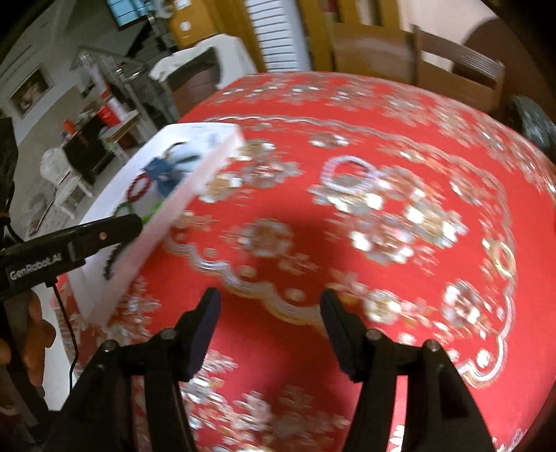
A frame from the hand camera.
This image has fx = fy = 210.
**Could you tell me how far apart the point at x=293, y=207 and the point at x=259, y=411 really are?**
about 196 millimetres

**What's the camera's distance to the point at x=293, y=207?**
about 219 millimetres

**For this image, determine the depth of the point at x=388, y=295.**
about 151 millimetres

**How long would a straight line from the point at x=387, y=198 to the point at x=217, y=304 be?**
about 192 millimetres

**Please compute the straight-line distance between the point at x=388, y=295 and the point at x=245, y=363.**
about 130 millimetres

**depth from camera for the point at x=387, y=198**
about 196 millimetres

